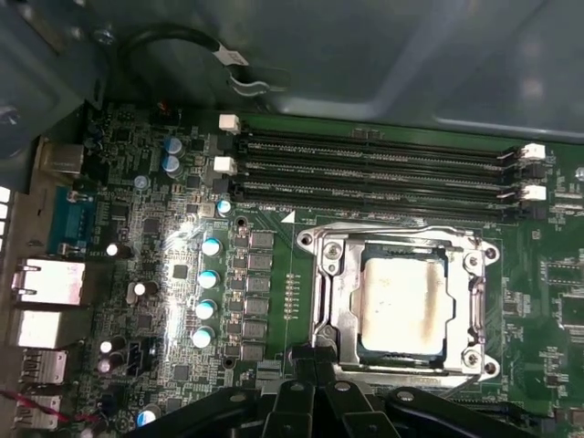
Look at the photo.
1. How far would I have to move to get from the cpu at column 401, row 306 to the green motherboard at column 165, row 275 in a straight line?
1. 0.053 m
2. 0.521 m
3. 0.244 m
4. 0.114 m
4.
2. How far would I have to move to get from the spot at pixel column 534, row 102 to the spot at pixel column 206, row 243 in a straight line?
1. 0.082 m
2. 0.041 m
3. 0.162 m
3.
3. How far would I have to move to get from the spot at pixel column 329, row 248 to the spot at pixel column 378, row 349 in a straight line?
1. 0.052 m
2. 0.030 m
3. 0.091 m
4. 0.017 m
1.
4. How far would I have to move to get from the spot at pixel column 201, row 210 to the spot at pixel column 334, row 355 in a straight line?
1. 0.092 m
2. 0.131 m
1.
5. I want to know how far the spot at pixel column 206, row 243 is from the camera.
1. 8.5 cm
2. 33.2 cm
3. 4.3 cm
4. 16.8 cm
4.
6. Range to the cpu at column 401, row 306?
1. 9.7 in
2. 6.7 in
2.
